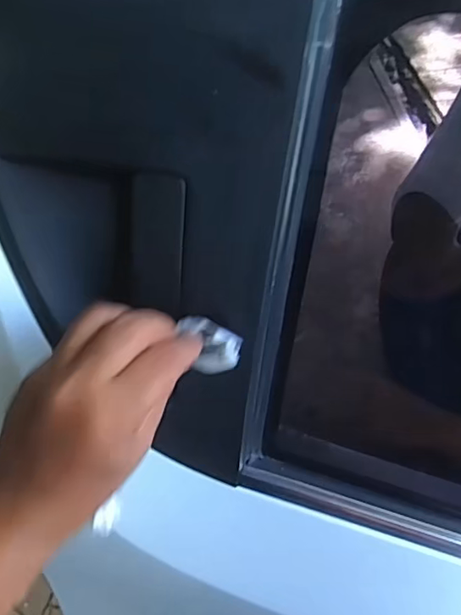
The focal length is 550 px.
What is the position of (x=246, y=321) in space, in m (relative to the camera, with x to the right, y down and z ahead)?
(0.010, 0.009, 0.341)

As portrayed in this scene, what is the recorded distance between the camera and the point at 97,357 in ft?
0.906

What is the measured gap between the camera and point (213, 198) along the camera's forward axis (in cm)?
31.7

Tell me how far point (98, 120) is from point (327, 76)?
12.9 centimetres

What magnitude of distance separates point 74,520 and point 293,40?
0.267 metres

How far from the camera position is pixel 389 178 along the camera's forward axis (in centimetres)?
247.1

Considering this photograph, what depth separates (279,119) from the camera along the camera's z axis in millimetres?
290

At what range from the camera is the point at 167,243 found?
0.330 m

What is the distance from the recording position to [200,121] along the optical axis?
30.3 centimetres

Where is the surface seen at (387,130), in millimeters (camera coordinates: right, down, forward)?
(750, -843, 2742)

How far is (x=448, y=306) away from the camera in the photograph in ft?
4.760

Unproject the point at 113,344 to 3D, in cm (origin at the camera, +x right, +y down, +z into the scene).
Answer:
(-6.0, 1.9, 28.0)

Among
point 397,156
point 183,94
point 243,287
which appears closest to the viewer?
point 183,94

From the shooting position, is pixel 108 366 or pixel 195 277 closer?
pixel 108 366

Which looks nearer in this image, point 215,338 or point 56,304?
point 215,338

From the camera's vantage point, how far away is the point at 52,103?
323mm

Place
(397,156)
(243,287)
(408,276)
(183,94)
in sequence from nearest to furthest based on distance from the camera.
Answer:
(183,94) → (243,287) → (408,276) → (397,156)

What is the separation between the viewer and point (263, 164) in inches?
11.84

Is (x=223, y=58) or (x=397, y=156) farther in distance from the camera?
(x=397, y=156)

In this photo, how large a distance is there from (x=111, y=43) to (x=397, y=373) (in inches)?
61.15

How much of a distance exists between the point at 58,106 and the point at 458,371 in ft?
4.349

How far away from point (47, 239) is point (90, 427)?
0.145 meters

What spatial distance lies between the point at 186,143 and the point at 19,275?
0.144 m
